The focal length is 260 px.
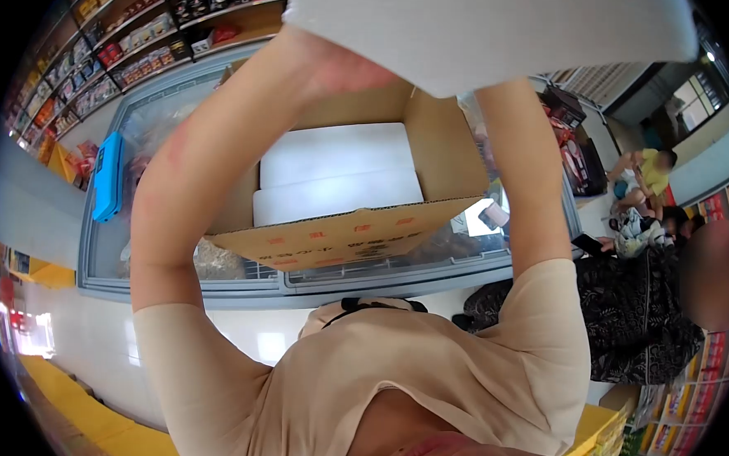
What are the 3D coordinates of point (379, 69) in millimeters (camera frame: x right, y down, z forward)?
(26, -298, 413)

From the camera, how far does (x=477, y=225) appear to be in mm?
765

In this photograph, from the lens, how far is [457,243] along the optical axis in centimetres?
77.9

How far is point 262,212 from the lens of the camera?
39.6cm

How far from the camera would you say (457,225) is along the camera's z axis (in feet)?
2.542

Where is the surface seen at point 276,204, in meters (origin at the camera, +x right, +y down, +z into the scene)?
(-0.146, -0.038, 0.403)

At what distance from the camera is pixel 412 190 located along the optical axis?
0.431 metres

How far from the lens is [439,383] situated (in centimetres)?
18.8

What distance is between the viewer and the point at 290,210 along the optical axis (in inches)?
15.65

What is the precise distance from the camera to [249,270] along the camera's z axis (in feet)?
2.606

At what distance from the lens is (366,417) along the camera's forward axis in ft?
0.568
